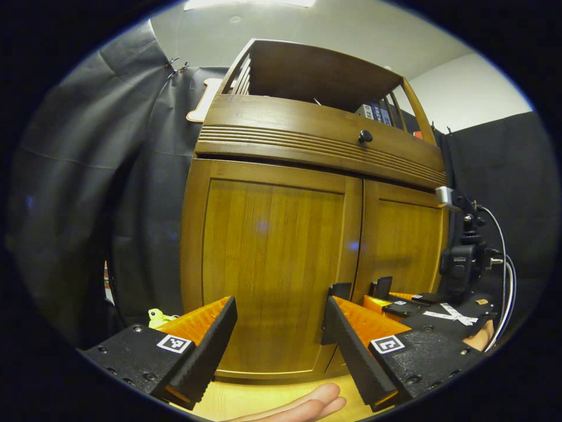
Q: If I'm looking through this camera, how far away is the point at 140,300, in centimetres?
A: 43.6 cm.
Q: What's the camera's distance to the point at 300,344, in centimetres?
A: 23.4 cm.
Q: How far back from the point at 413,199 is the point at 206,104 along the optical axis, in centimetres?
A: 29.6 cm.
Q: What's the distance from my viewpoint to the point at 312,106, in centimetres?
A: 27.7 cm.
Q: Quick one: depth of the point at 260,312, in centimetres?
A: 23.0 cm.
Q: What is the distance between the camera and the point at 220,319, in centimetres?
A: 10.3 cm.
Q: What's the as-the-crow-flies distance from the point at 300,344 to the point at 220,319, in centimetres?
A: 22.2 cm.
